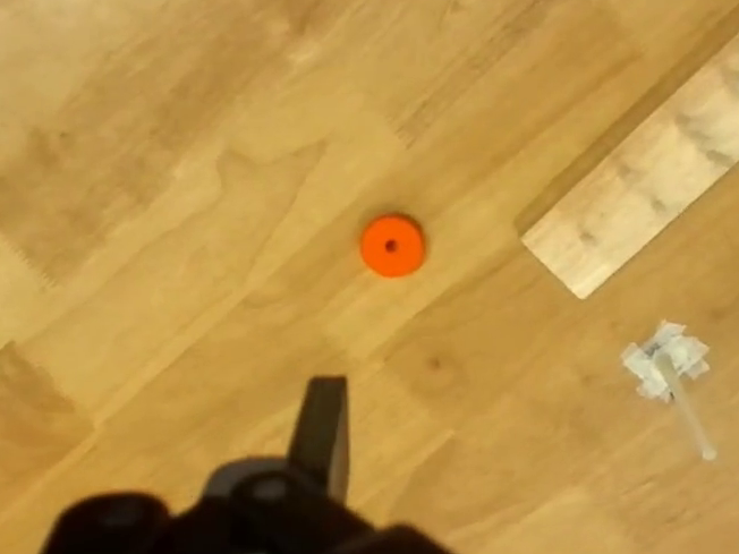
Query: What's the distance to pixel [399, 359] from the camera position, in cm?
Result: 51.4
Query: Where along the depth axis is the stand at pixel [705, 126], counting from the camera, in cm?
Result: 45.3
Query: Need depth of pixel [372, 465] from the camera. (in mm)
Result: 536
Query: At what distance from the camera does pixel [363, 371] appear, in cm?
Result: 51.8
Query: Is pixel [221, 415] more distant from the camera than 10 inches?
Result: yes
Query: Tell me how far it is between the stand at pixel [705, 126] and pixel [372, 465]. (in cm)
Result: 28.7
